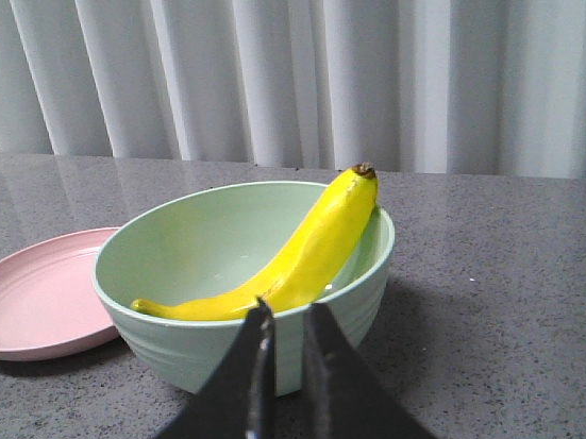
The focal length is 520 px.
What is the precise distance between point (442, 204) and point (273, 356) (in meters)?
0.516

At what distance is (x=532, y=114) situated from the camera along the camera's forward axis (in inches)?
25.12

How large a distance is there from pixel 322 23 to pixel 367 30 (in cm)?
6.2

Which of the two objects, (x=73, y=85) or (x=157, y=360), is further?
(x=73, y=85)

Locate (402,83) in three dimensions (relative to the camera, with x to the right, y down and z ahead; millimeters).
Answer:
(144, -180, 687)

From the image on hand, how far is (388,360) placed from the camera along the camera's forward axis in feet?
1.212

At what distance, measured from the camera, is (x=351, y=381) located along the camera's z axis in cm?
8.5

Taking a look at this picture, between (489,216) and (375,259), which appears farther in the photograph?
(489,216)

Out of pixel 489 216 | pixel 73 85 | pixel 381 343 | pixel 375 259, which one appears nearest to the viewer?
pixel 375 259

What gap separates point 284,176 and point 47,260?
0.334 meters

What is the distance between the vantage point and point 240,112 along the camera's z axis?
792 millimetres

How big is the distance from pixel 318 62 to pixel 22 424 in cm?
55.1

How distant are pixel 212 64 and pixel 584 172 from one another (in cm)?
51.7

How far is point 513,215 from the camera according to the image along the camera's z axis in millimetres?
551

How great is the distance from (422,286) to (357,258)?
99 millimetres

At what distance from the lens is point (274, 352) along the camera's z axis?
0.110m

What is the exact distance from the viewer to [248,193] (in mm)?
436

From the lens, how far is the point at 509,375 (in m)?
0.347

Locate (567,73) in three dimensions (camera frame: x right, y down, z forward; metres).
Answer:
(0.309, -0.165, 0.596)

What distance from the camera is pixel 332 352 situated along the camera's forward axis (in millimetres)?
94

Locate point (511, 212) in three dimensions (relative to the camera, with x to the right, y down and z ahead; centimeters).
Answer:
(23.0, -0.8, 56.0)

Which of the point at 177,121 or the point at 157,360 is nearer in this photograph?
the point at 157,360

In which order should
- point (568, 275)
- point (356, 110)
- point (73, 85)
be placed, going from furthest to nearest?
point (73, 85) → point (356, 110) → point (568, 275)
